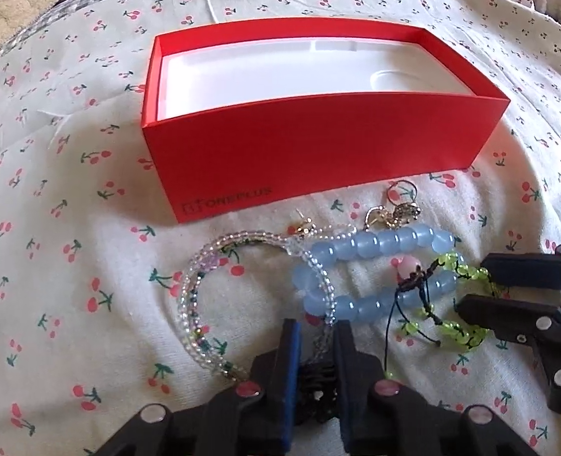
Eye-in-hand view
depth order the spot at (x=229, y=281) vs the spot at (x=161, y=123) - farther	the spot at (x=229, y=281)
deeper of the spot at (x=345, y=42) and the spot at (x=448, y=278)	the spot at (x=345, y=42)
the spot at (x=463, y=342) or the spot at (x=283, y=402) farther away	the spot at (x=463, y=342)
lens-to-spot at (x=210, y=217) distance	6 inches
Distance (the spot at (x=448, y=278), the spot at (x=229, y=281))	4 inches
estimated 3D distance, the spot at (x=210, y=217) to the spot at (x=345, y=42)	5 inches
